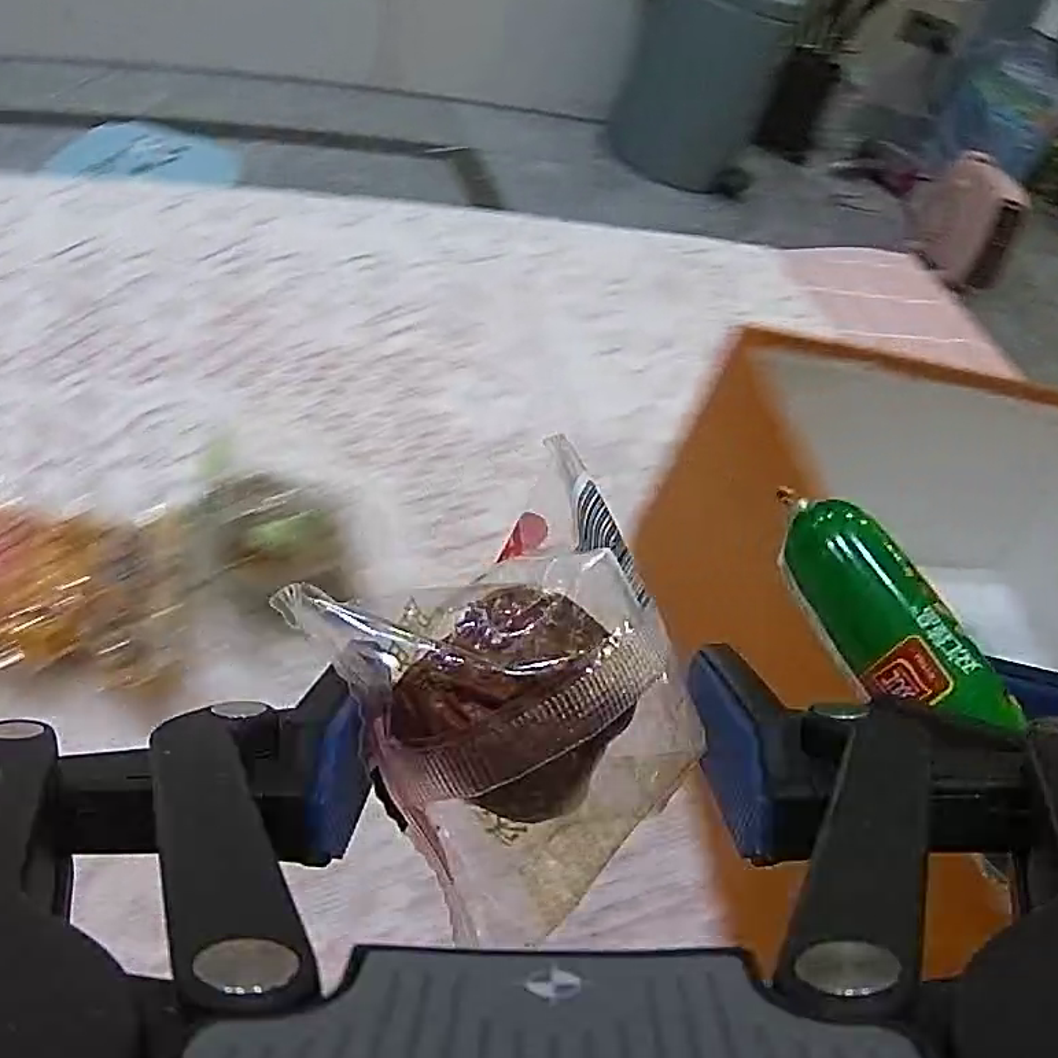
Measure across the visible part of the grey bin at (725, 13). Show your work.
Real span ≈ 23.7 cm
Opposite edges: (638, 49), (768, 92)
Apparent span = √((768 - 638)² + (92 - 49)²) = 137 px
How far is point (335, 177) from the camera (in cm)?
144.4
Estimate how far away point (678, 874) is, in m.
0.314
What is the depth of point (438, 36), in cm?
166.6
